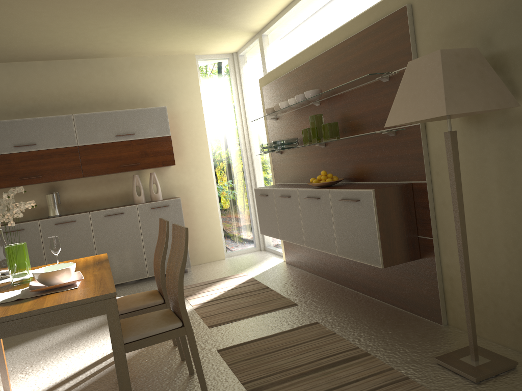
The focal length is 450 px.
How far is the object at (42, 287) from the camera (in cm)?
260.9
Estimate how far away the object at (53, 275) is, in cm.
260.6
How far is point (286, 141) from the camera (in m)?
4.839
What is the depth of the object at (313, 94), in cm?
416.5
